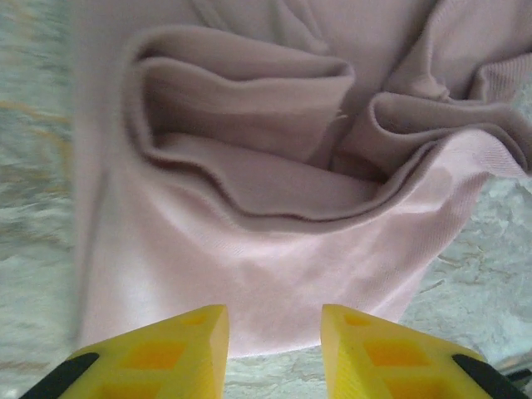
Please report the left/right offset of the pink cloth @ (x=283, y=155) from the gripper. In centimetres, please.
right by 0.4 centimeters
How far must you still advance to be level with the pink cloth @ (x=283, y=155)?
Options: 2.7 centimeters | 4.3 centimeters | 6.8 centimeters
6.8 centimeters
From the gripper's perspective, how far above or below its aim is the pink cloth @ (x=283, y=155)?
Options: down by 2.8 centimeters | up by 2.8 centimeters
up by 2.8 centimeters
